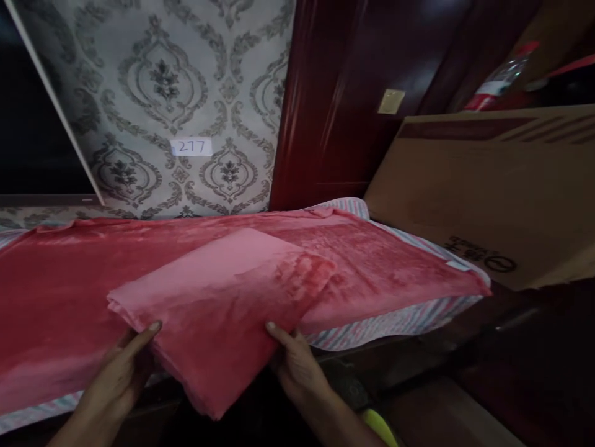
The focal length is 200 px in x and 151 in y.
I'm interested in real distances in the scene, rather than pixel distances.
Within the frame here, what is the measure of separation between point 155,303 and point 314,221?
2.154 ft

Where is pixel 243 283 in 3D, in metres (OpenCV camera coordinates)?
(-0.105, 0.154, 0.376)

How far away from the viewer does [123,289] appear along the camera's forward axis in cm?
30.5

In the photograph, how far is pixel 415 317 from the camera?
767mm

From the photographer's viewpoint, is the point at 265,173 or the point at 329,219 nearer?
the point at 265,173

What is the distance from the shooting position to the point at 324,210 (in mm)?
928

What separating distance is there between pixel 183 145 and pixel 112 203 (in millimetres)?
376

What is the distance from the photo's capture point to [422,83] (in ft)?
2.683

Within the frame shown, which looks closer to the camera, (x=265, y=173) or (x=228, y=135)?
(x=228, y=135)

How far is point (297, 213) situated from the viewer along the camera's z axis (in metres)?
0.864

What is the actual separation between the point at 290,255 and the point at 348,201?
67.0 cm

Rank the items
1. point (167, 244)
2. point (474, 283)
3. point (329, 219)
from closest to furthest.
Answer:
point (167, 244)
point (474, 283)
point (329, 219)

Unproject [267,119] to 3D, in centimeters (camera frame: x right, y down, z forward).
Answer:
(-10.1, -45.3, 65.6)

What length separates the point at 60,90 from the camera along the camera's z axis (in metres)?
0.369

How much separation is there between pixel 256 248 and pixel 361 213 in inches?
27.34

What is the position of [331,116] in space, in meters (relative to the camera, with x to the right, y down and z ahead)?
(0.110, -0.485, 0.737)

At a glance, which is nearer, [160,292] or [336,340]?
[160,292]

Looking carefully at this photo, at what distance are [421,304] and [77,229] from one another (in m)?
1.177

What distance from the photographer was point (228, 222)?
71.7 cm

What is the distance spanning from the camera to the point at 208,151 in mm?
624

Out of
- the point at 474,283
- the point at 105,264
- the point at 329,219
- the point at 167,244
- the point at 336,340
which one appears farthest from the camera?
the point at 329,219

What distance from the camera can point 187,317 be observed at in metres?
0.275

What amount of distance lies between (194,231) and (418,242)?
79.1cm
